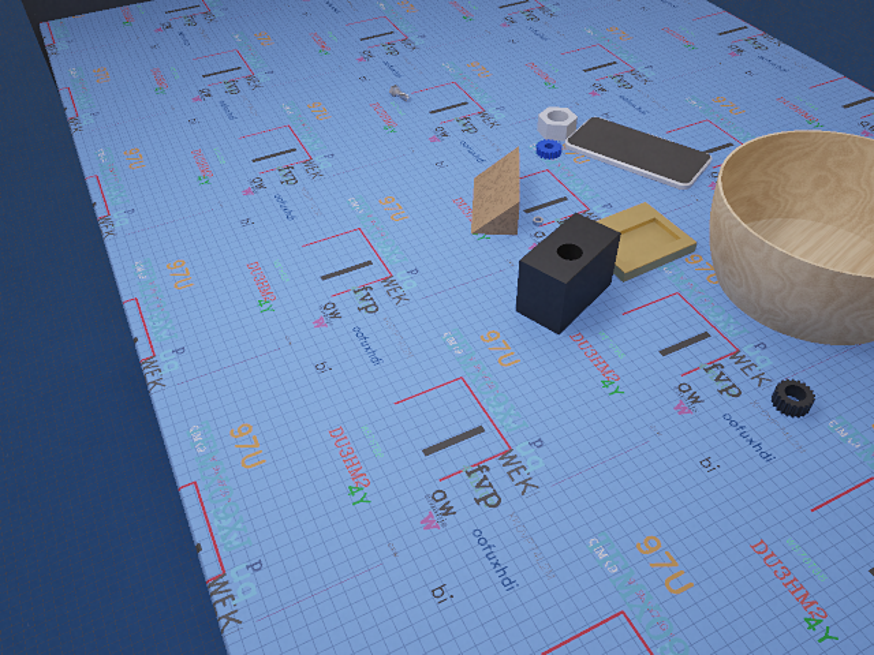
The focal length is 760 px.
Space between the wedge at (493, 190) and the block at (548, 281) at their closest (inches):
2.4 inches
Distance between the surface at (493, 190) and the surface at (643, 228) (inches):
6.0 inches
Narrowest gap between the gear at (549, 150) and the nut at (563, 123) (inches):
0.4 inches
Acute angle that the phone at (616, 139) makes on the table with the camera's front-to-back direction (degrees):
53 degrees
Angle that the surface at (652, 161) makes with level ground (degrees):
0 degrees
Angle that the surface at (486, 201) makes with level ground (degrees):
42 degrees
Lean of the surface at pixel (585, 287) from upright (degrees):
0 degrees
